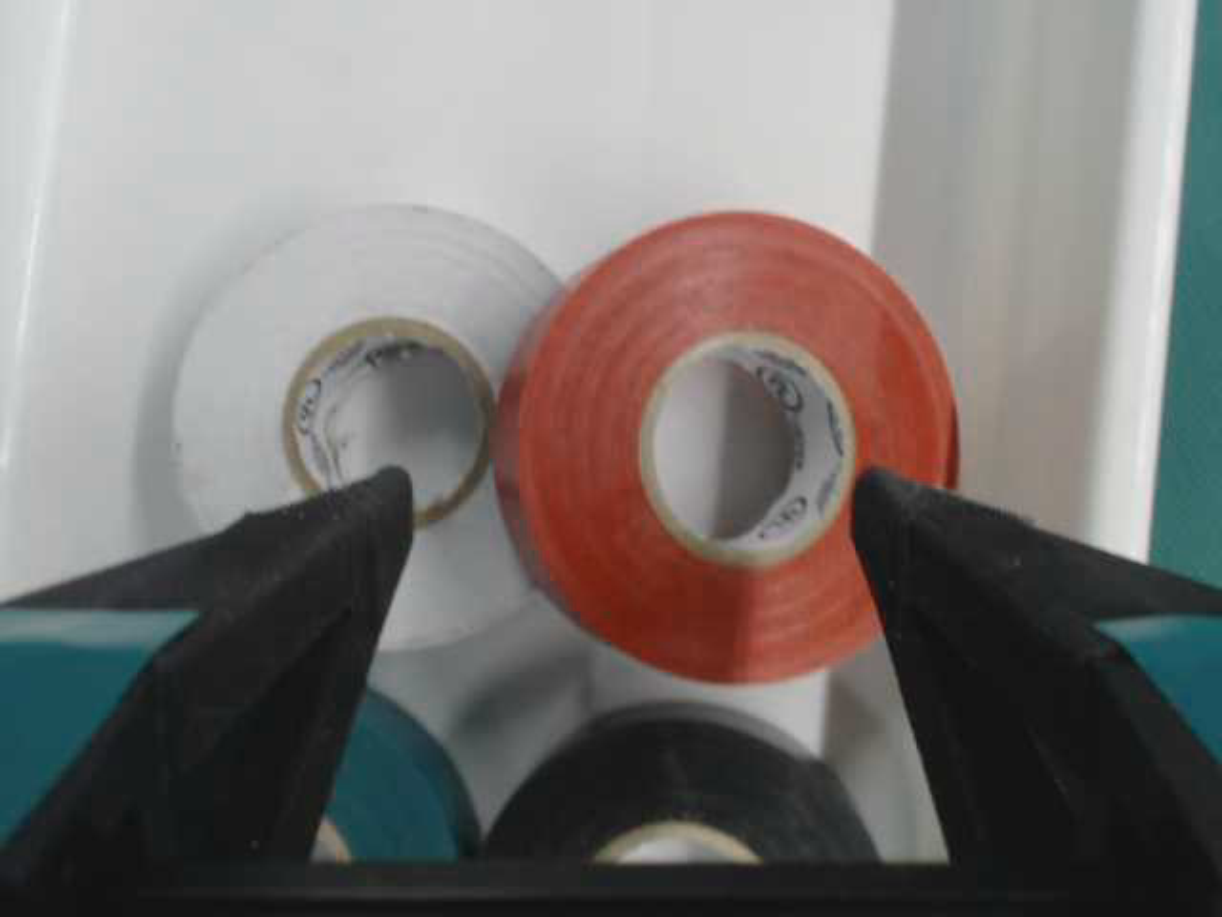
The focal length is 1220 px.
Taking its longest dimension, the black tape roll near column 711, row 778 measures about 52 mm.
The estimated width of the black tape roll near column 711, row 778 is 21 mm.
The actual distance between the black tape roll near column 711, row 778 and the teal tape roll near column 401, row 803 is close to 52 mm.
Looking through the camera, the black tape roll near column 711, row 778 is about 198 mm away.
